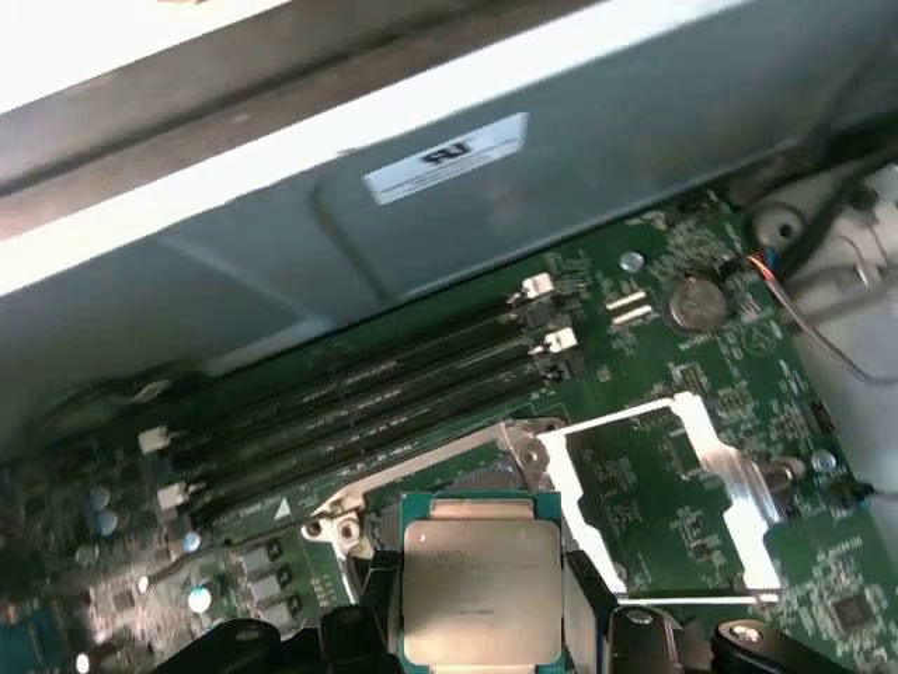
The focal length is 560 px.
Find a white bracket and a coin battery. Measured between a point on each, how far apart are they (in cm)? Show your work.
White bracket: at (674, 465), depth ≈ 20.3 cm
Coin battery: at (698, 298), depth ≈ 20.3 cm
Gap across the image ≈ 6.2 cm
Depth gap = 20.3 − 20.3 = 0.0 cm
Distance = √(gap across the image² + depth gap²) = √(6.2² + 0.0²) = 6.2 cm
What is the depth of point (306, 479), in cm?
20.2
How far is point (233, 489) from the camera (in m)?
0.20
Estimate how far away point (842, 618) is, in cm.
19.7
